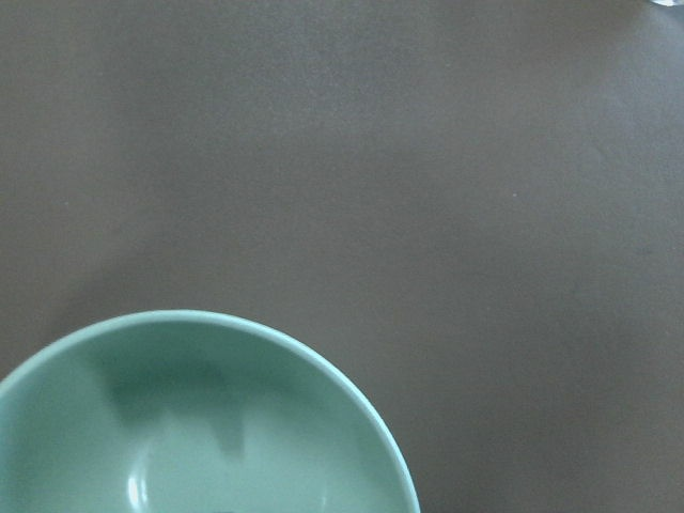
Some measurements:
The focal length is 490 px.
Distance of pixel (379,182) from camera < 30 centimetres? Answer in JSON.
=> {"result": true}
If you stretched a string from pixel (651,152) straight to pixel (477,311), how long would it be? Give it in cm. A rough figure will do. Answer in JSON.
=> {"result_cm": 10}
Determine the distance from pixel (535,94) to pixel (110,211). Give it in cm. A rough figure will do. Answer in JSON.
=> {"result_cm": 17}
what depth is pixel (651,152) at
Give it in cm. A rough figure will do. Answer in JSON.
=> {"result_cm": 20}
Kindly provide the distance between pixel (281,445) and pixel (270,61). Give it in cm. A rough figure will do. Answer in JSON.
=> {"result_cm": 15}
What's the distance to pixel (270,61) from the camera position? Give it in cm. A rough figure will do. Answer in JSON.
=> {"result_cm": 20}
